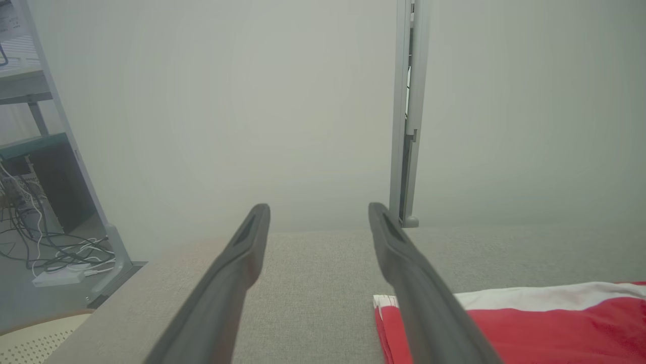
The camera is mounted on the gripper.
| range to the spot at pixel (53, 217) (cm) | 110 |
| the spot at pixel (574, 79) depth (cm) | 57 |
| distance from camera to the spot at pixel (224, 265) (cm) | 7 |
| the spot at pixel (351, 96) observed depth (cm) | 62 |
